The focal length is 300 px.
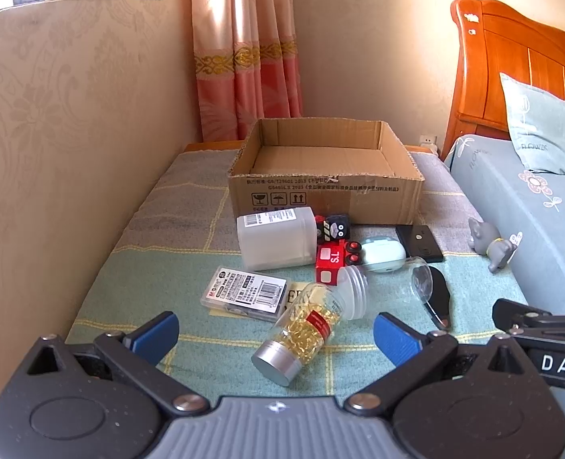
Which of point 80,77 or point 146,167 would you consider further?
point 146,167

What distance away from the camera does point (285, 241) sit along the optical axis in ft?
1.039

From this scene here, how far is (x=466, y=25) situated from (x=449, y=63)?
0.222 m

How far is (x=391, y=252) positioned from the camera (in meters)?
0.331

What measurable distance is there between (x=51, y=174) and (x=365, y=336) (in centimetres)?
38.6

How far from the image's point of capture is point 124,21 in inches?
13.64

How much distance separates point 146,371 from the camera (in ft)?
0.224

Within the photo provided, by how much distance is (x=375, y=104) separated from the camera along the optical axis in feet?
3.876

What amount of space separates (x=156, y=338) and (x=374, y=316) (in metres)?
0.237

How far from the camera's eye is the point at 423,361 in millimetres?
73

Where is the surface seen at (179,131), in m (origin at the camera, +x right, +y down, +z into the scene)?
(-0.231, -0.225, 0.624)

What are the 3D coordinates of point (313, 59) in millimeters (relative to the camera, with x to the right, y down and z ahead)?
(130, -698, 1080)

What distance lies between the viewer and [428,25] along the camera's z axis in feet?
3.002

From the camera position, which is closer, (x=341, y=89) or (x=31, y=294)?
(x=31, y=294)

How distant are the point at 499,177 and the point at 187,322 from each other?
37.49 inches

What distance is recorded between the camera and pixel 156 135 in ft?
1.708

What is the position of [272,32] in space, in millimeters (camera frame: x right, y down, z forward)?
(-26, -552, 703)

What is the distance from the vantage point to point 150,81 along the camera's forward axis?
1.538 feet

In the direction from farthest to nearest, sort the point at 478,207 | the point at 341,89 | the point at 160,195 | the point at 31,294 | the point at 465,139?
the point at 341,89
the point at 465,139
the point at 478,207
the point at 160,195
the point at 31,294

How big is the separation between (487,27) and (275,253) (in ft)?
4.195

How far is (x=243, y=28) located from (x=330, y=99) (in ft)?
2.283

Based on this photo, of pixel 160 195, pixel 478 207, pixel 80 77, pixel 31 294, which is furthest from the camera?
pixel 478 207

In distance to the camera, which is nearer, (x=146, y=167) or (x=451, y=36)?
(x=146, y=167)
